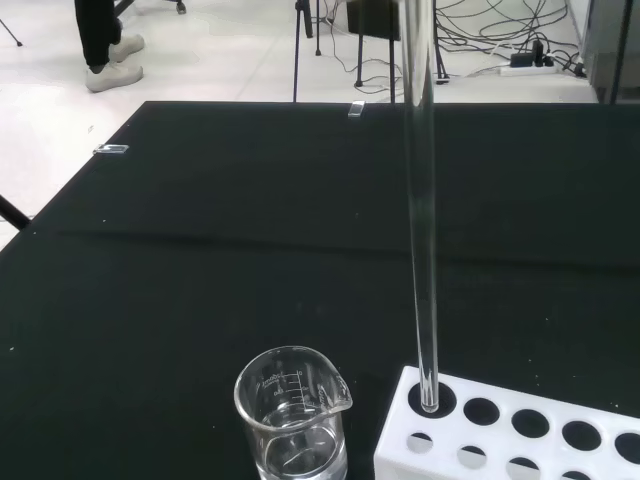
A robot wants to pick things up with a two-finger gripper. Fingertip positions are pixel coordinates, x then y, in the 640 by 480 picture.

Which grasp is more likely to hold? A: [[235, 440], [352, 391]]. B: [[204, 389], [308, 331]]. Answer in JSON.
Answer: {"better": "A", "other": "misses"}

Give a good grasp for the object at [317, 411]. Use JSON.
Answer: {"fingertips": [[227, 428], [360, 395]]}

